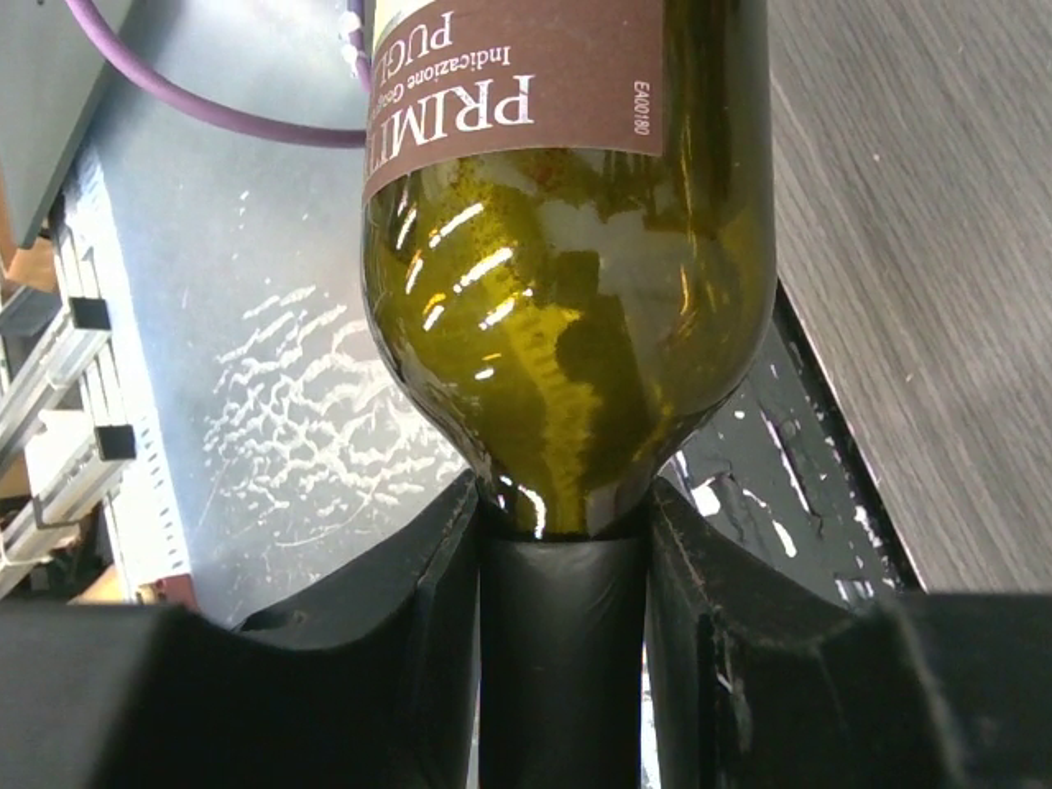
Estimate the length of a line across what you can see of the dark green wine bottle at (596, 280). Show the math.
Actual size ≈ 7.0 cm
Opposite edges: (424, 412), (768, 151)
Apparent size = sqrt((768 - 424)^2 + (412 - 151)^2) = 432 px
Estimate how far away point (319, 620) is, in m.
0.073
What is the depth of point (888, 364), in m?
0.241
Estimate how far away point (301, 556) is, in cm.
43.6
